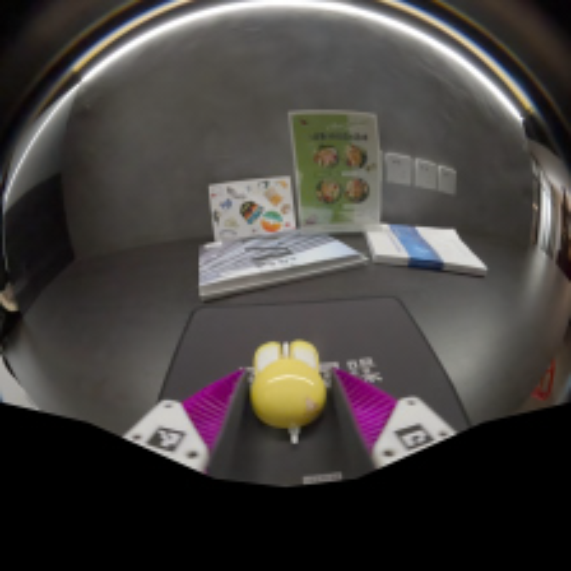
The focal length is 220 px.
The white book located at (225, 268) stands 19 millimetres high.
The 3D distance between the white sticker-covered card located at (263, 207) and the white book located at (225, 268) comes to 230 millimetres.
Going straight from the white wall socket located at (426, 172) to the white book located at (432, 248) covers 297 millimetres.
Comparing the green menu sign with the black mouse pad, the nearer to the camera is the black mouse pad.
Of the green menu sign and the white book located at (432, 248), the green menu sign is taller.
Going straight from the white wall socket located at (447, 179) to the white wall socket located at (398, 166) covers 207 millimetres.
